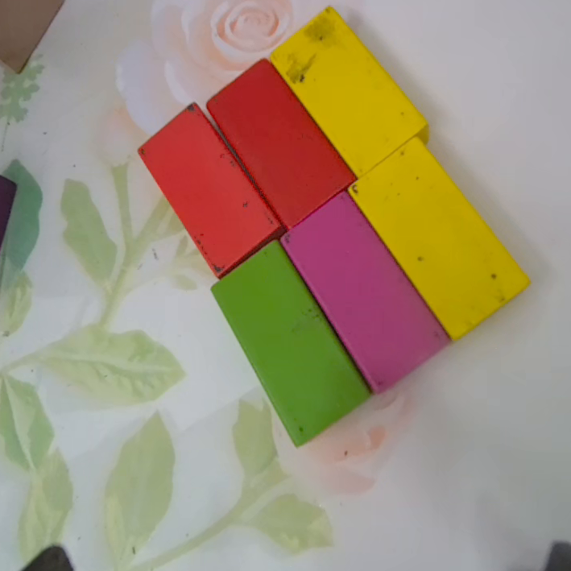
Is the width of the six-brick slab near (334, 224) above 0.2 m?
No.
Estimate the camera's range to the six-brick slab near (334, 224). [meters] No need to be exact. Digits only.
0.19
